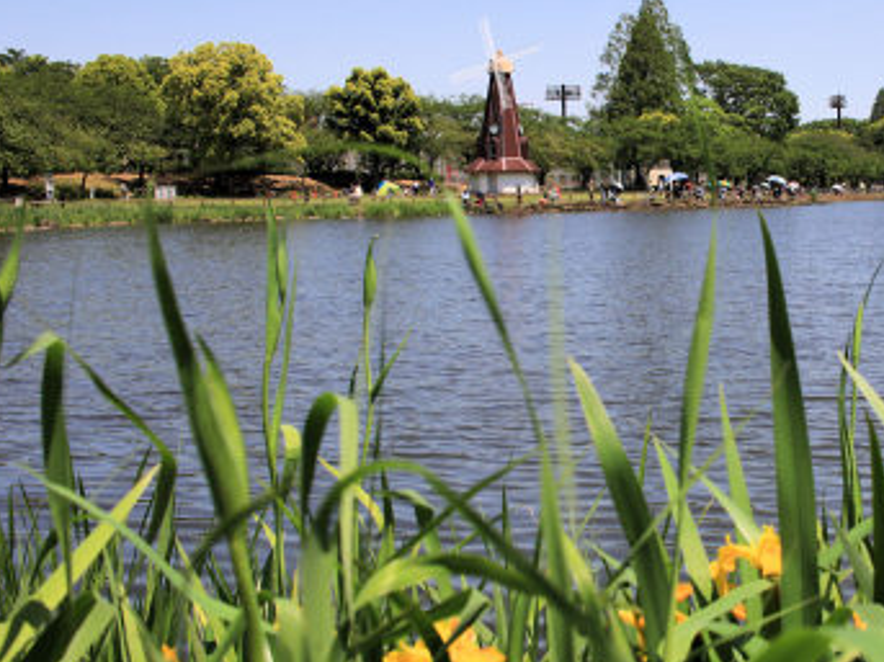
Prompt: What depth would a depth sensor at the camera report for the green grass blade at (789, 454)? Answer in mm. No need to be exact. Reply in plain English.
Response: It's 1164 millimetres away.

